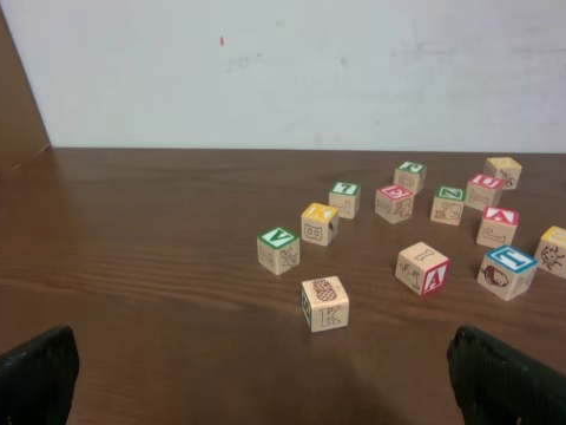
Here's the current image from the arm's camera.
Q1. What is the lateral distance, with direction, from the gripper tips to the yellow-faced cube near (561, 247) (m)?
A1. 0.261 m to the right

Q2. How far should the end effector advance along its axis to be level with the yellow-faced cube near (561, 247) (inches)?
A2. 8.3 in

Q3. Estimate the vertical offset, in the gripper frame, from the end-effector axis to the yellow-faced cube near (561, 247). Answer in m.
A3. 0.099 m down

